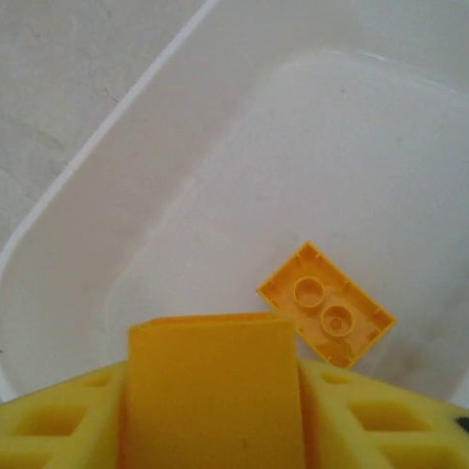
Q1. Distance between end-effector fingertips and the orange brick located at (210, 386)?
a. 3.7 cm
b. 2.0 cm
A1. b.

